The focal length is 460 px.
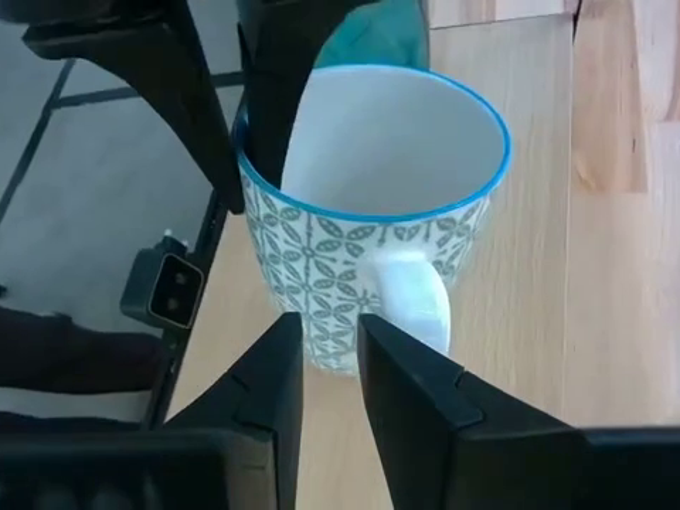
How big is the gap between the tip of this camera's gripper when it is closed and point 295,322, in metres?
0.016

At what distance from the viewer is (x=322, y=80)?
15.9 cm

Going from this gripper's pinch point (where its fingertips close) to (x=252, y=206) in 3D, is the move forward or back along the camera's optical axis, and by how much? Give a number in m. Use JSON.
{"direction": "forward", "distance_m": 0.027}

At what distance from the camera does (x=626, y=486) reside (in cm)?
3.9

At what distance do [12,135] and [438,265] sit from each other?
2.435 meters

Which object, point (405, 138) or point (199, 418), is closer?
point (199, 418)

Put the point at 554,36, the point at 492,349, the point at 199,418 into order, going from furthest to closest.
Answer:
the point at 554,36 → the point at 492,349 → the point at 199,418

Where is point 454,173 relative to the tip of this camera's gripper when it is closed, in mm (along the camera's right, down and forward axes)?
(38, -46, 51)

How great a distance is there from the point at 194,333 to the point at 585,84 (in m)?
0.298

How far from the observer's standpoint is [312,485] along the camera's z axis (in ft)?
0.722

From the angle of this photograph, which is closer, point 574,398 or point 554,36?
point 574,398

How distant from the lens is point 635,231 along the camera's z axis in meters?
0.270

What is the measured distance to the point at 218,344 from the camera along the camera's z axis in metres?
0.263

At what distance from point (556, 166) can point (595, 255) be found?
5.8 centimetres

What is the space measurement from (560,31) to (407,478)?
0.292 meters

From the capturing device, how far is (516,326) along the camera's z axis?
0.226 m

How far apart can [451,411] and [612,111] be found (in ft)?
0.997

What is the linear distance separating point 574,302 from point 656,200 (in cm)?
7.5

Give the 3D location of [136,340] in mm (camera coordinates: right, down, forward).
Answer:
(-494, 208, 1078)

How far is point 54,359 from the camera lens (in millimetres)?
858

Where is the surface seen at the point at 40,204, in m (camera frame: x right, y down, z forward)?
(-1.170, -0.196, 1.692)

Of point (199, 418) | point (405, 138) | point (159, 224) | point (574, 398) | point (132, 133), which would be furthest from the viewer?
point (132, 133)

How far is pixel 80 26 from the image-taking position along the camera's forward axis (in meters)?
0.084

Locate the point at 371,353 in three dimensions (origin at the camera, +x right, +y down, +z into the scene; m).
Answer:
(0.006, 0.020, 0.096)

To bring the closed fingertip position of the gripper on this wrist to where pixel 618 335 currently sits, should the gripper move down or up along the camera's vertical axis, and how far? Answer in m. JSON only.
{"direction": "down", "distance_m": 0.023}

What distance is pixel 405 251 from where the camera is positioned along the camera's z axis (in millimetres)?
124

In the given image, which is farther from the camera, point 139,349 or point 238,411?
point 139,349
